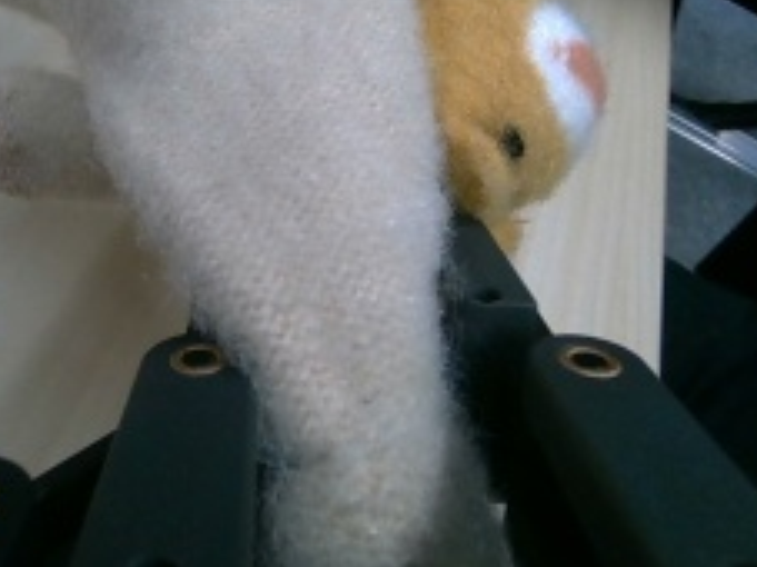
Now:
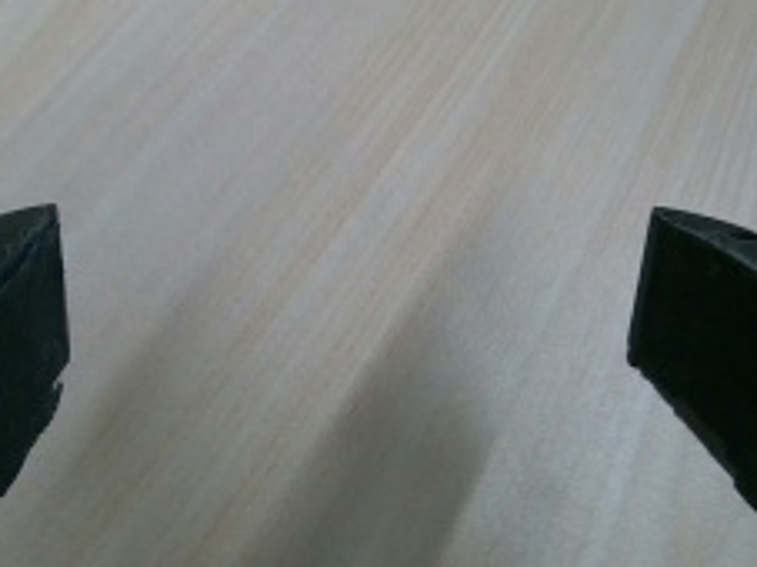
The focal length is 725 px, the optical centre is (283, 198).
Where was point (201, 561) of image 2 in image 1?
out of view
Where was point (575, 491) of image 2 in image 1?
out of view
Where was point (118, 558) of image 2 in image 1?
out of view
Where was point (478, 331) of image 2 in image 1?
hidden
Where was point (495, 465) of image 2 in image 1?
out of view
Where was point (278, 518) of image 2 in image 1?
out of view
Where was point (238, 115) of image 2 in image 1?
out of view
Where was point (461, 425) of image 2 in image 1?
out of view
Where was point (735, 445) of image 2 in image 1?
on the gripper
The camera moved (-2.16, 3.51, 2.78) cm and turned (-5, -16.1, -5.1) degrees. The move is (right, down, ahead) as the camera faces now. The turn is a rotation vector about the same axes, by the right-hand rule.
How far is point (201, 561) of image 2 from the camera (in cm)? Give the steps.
In image 1: out of view, so can't triangulate
Depth: about 11.2 cm
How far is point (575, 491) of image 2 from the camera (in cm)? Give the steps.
In image 1: out of view, so can't triangulate
Depth: about 12.3 cm
